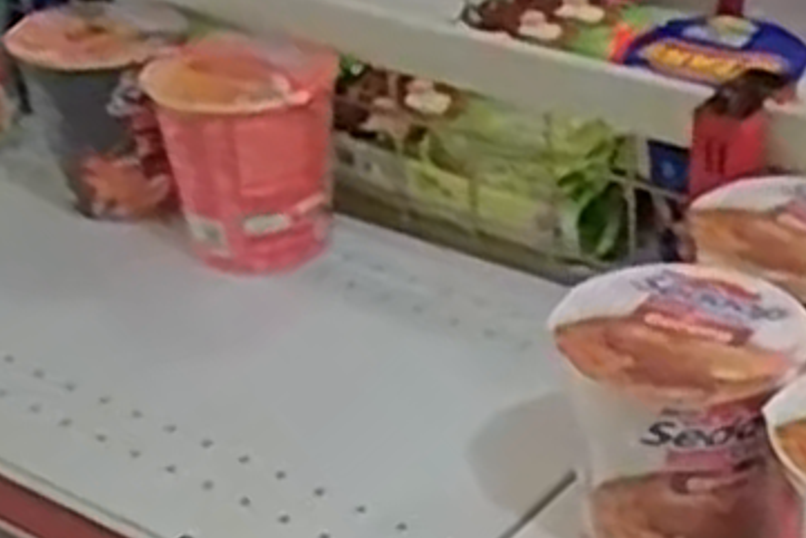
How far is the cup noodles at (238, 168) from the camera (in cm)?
93.2
